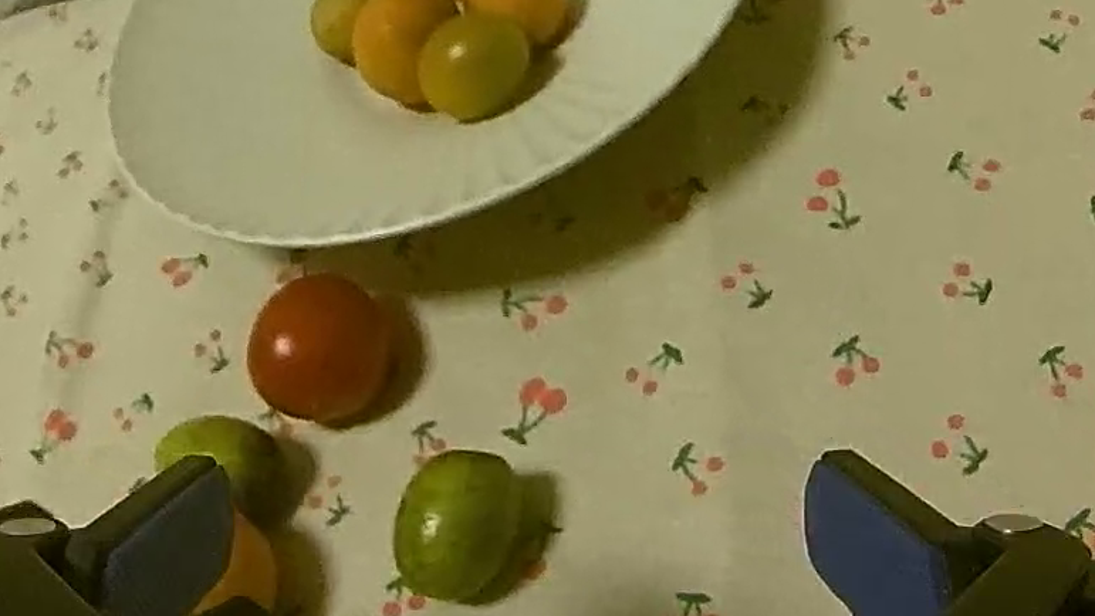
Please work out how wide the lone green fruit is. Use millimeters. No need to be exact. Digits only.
27
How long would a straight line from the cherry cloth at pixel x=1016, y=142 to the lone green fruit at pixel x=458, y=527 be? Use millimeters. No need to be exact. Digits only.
166
